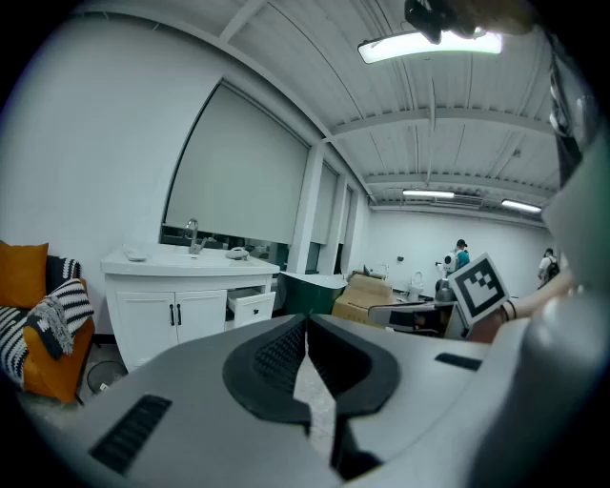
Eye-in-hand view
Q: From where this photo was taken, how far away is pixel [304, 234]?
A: Its depth is about 2.10 meters.
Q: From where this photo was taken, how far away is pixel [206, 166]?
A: Its depth is about 1.12 meters.
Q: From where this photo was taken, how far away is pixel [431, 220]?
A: Its depth is about 3.54 meters.
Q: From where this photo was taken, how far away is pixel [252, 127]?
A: Its depth is about 1.38 meters.
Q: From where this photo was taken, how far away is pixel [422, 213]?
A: Its depth is about 3.71 meters.
